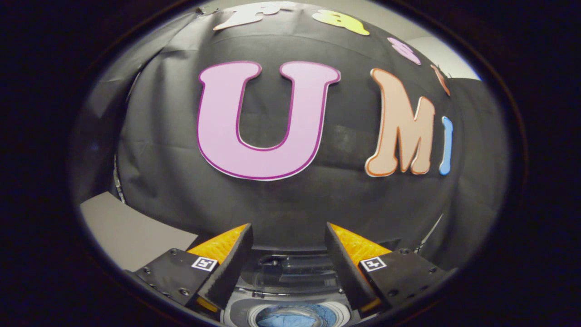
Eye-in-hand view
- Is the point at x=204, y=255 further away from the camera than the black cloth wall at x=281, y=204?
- No.
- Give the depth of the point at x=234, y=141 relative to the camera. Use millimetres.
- 282mm.
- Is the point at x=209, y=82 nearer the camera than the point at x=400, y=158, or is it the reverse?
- The point at x=209, y=82.
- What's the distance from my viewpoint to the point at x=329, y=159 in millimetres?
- 302mm.
